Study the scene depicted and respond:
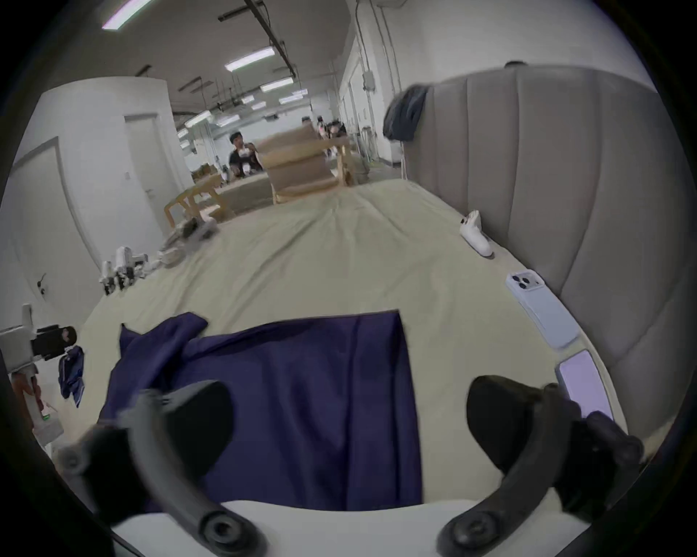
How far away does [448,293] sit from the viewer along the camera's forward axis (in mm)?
298

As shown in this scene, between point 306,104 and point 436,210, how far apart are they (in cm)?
764.1

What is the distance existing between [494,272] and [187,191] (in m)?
2.191

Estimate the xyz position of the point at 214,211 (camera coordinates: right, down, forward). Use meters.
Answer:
(-1.027, -0.519, 1.311)

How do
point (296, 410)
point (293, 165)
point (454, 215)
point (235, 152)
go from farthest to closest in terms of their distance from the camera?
point (235, 152)
point (293, 165)
point (454, 215)
point (296, 410)

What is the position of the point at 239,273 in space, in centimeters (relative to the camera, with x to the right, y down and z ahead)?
(-25.9, -1.4, 44.5)

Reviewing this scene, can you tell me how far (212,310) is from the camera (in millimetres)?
356

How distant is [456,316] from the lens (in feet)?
0.863

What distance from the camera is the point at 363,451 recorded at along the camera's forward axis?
0.156 meters

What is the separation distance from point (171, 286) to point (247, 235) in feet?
0.986

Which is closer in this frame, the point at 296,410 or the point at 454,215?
the point at 296,410

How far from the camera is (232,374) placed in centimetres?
24.0

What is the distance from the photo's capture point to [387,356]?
0.227 meters

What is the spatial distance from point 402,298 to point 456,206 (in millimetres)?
384

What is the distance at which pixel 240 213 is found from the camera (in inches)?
73.36

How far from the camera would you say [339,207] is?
659 mm

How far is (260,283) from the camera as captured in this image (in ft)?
1.300

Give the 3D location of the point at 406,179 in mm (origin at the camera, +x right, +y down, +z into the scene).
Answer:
(259, -445, 828)

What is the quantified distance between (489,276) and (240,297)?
0.467m

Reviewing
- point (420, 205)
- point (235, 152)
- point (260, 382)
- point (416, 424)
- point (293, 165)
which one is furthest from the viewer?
point (235, 152)

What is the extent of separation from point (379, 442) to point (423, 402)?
6.3 cm

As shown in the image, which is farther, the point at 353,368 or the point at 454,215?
the point at 454,215

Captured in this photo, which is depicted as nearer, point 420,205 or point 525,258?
point 525,258
